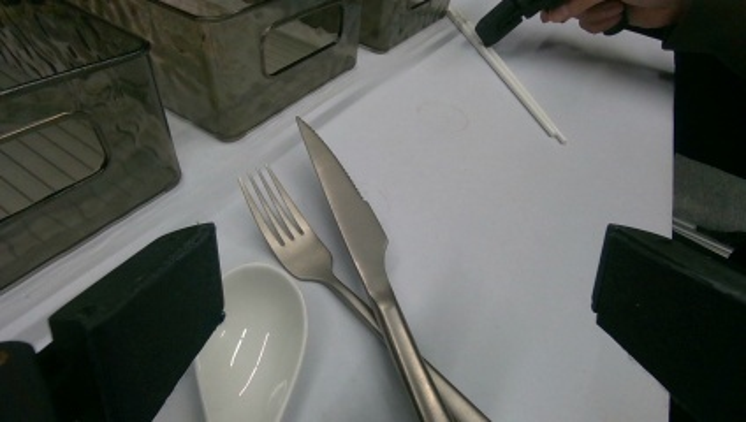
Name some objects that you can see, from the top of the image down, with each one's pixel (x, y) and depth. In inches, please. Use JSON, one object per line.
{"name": "transparent gray plastic bin", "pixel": [226, 67], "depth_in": 8.2}
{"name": "transparent gray plastic bin", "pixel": [85, 139], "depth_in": 8.7}
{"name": "silver metal knife", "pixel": [365, 238], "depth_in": 7.3}
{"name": "silver metal fork", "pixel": [296, 247], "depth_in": 7.6}
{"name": "white ceramic spoon", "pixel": [248, 368], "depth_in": 6.0}

